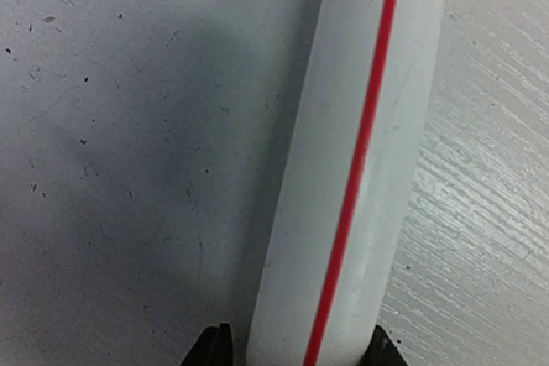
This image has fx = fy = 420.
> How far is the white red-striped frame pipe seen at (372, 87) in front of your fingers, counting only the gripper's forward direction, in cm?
2.2 cm
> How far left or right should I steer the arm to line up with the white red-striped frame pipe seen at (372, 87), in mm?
right by 16 mm
